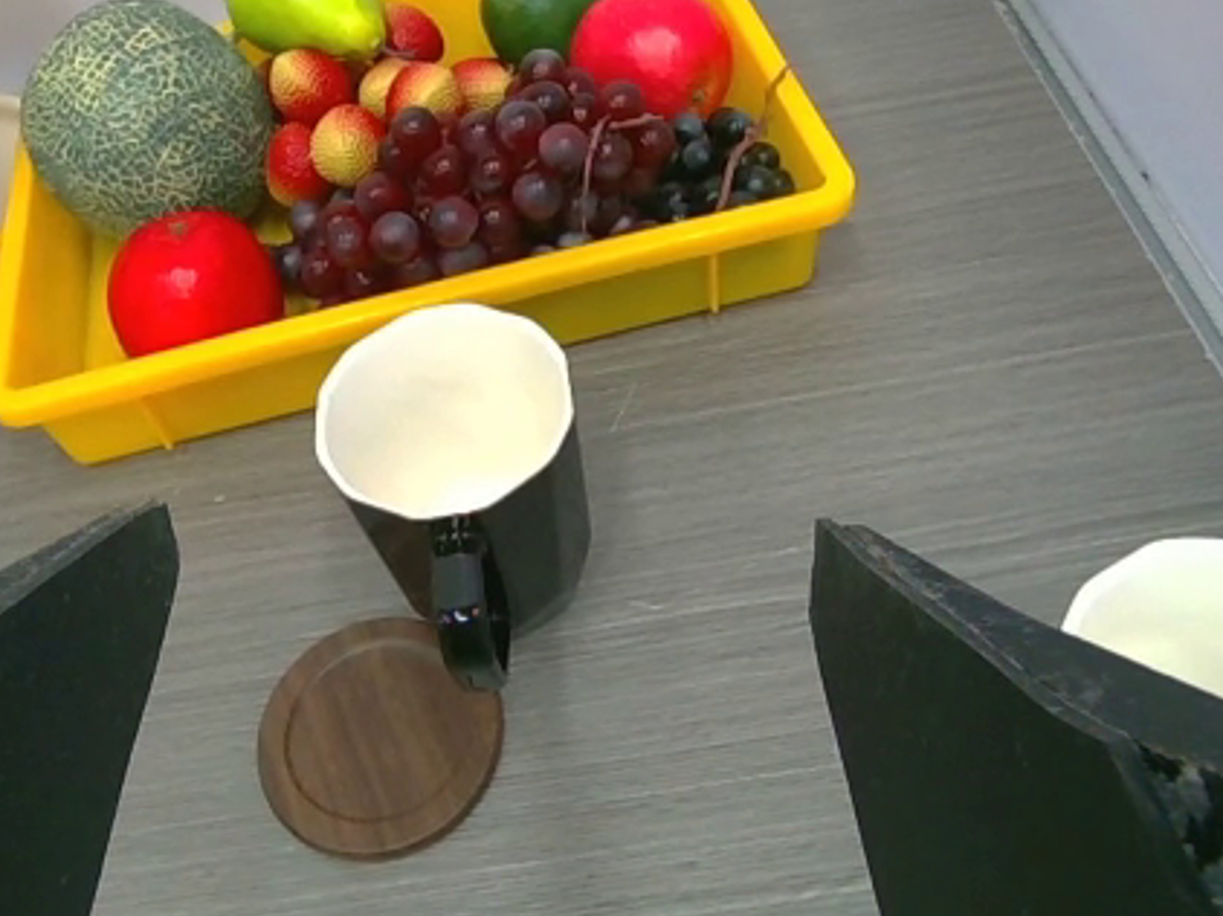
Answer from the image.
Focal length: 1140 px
<question>Should a person facing the camera turn left to look at the wooden coaster at [375, 749]?</question>
<answer>No.</answer>
<question>If the hand sits mid-frame, which side of it, right or left, has less room to spare because of the wooden coaster at [375, 749]?</question>
<answer>Left.</answer>
